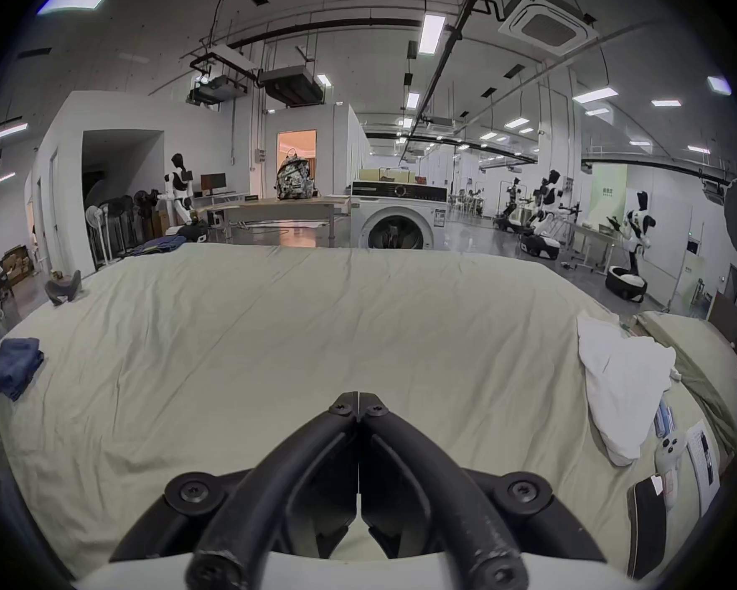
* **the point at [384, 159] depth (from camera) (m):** 6.83
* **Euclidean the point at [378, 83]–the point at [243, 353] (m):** 8.54
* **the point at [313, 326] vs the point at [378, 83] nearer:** point at [313, 326]
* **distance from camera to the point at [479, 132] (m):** 6.06
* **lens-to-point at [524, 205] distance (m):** 5.38
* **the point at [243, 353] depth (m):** 0.34
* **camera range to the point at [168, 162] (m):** 3.06
